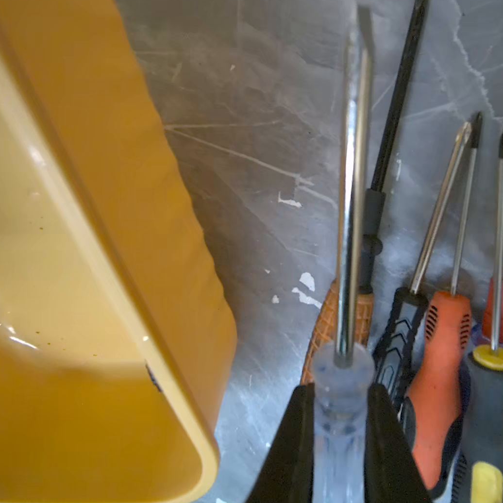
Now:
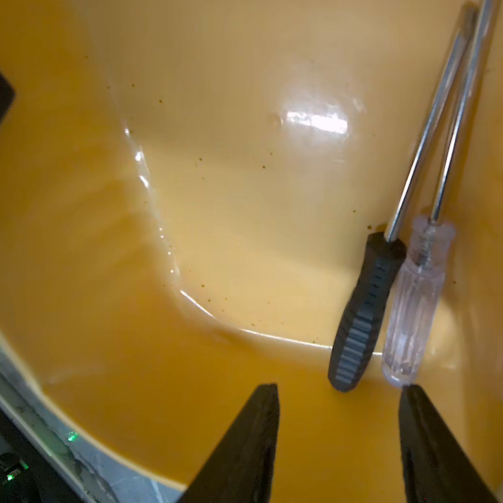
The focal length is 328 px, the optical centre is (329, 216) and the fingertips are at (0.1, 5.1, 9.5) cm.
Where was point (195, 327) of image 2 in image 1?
[40, 370]
